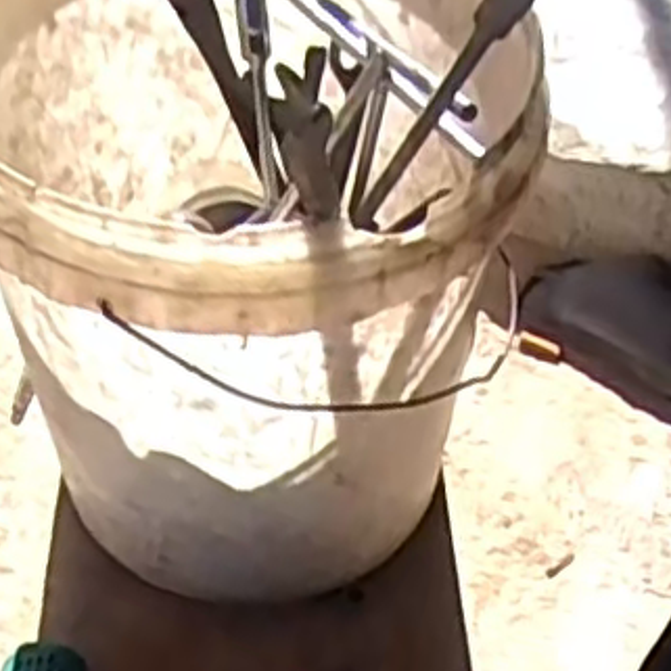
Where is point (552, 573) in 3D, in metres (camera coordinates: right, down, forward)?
(0.142, 0.156, 0.800)

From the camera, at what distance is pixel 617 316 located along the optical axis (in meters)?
0.915

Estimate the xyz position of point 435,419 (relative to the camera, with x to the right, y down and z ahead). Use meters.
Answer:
(0.058, 0.049, 0.716)

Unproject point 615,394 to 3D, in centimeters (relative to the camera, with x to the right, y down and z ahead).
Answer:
(20.1, 4.2, 88.9)

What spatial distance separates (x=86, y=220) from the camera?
521 millimetres

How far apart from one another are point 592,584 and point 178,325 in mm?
391

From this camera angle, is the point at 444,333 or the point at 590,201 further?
the point at 590,201

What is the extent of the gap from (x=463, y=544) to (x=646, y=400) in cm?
17.7

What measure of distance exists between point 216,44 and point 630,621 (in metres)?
0.443

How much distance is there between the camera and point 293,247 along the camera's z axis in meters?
0.515

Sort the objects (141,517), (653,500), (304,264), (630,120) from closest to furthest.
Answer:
(304,264) < (141,517) < (653,500) < (630,120)

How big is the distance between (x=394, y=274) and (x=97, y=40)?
329 mm

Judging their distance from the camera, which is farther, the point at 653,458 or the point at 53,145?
the point at 653,458

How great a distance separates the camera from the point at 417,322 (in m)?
0.592

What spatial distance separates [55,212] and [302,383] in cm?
14.7

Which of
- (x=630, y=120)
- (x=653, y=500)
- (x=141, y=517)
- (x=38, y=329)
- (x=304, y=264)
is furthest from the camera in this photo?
(x=630, y=120)

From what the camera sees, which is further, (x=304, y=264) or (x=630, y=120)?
(x=630, y=120)

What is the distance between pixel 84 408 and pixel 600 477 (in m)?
0.377

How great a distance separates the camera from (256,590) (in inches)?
29.98

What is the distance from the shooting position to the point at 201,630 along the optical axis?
0.776 meters

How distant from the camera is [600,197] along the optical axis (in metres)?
0.920

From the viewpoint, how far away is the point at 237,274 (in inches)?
20.32

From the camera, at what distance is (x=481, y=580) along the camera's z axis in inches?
31.33
